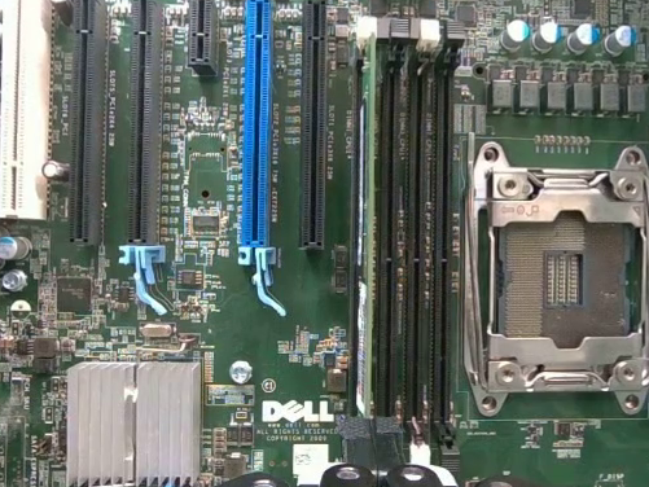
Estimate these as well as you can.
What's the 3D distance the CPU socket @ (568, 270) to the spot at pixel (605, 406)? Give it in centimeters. 5.5 centimeters.
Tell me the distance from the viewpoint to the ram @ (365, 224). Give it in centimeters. 16.9 centimeters.
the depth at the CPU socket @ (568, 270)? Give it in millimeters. 190 millimeters.
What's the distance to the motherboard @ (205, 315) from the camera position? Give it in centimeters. 19.0 centimeters.
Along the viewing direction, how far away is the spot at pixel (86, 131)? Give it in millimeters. 181 millimeters.
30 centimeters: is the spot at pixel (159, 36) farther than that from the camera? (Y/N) N.
